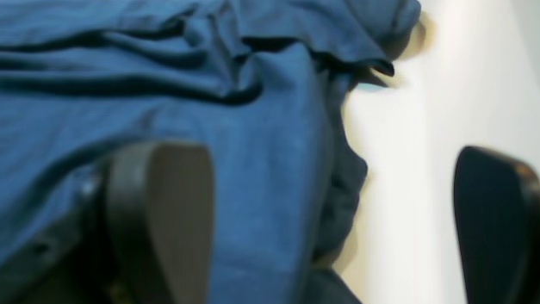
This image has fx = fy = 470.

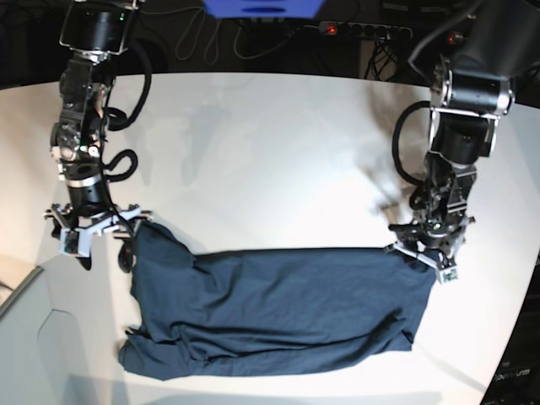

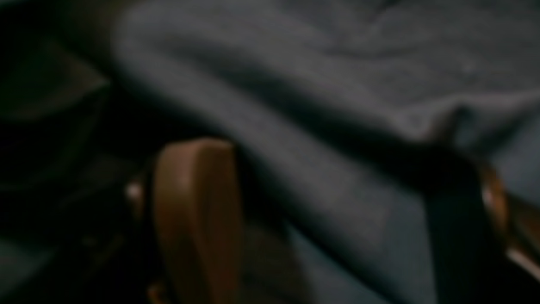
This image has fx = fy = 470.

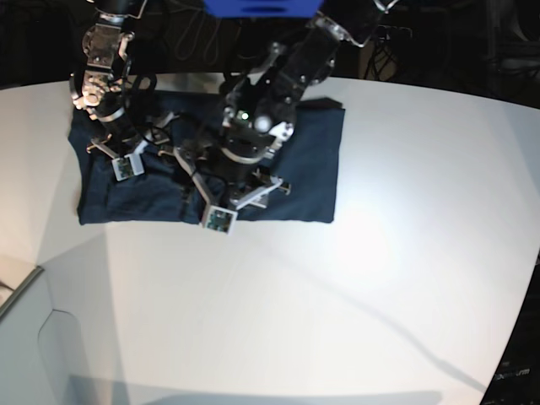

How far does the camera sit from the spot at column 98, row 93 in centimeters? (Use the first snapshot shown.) about 38 cm
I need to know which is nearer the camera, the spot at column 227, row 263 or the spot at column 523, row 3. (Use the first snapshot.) the spot at column 227, row 263
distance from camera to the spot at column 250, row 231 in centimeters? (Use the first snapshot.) about 27 cm
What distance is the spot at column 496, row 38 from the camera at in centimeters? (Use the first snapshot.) about 40 cm
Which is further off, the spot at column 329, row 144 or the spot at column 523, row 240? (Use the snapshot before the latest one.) the spot at column 329, row 144
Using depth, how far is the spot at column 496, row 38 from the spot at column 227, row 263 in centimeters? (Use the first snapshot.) about 31 cm
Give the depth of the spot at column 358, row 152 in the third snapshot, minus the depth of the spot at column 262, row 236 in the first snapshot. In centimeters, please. -16 cm
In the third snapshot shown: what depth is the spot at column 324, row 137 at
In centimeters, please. about 11 cm
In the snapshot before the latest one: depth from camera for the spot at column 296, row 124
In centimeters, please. about 11 cm
